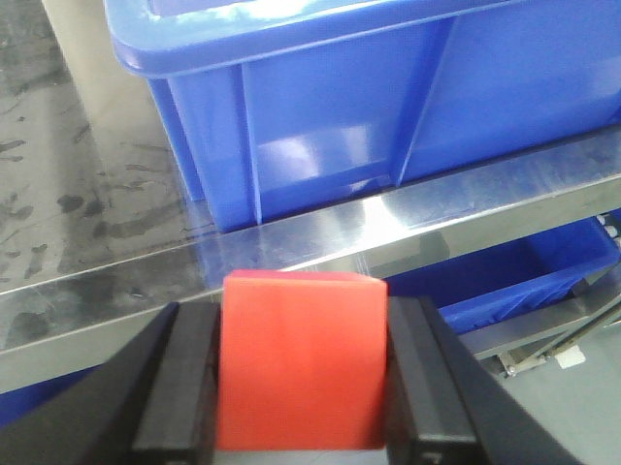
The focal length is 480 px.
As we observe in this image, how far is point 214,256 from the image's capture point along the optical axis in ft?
0.963

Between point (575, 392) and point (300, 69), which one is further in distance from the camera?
point (575, 392)

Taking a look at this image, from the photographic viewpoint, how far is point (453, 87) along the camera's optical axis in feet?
0.873

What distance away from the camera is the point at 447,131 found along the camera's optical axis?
0.299m

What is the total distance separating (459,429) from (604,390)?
1.336m

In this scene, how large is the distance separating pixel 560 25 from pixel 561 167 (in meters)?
0.113

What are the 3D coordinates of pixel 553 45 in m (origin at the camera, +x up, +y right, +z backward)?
(0.094, 0.142, -0.265)

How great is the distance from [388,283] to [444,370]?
2.473 ft

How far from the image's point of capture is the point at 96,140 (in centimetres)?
36.5

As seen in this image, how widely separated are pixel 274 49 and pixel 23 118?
27.2 cm

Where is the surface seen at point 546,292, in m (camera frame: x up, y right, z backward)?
(-0.116, 0.369, -0.707)

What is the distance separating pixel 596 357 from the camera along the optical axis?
3.863 ft

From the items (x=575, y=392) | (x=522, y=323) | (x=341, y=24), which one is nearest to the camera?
(x=341, y=24)

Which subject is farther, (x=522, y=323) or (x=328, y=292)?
(x=522, y=323)

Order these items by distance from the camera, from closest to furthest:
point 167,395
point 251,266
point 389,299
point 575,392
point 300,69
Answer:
point 167,395, point 389,299, point 300,69, point 251,266, point 575,392

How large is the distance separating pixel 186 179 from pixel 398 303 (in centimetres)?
21.2

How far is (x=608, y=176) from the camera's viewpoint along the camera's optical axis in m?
0.329

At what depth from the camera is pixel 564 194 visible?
0.325m

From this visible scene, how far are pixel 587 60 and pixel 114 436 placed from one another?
1.052ft

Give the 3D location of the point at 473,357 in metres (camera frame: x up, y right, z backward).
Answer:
(-0.027, 0.033, -0.089)

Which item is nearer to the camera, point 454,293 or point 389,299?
point 389,299

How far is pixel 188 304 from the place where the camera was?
0.110 meters

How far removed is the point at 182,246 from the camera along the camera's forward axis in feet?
0.971
